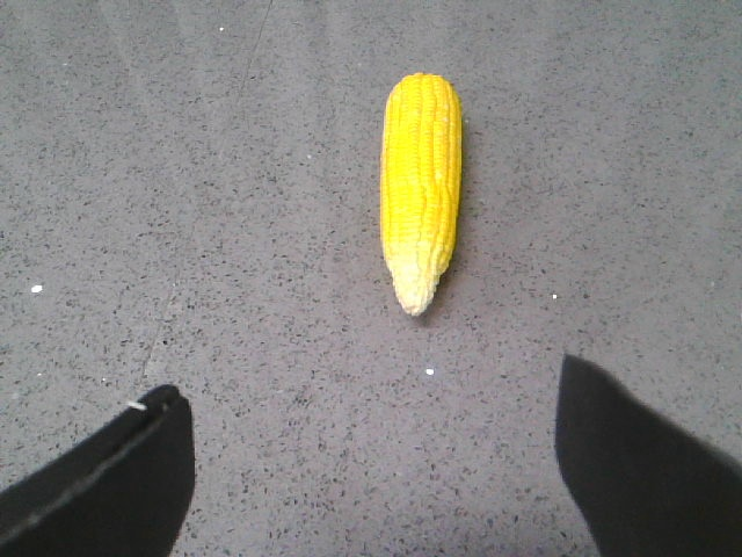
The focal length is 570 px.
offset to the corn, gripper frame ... Right 2.7 cm / up 1.5 cm / forward 24.1 cm
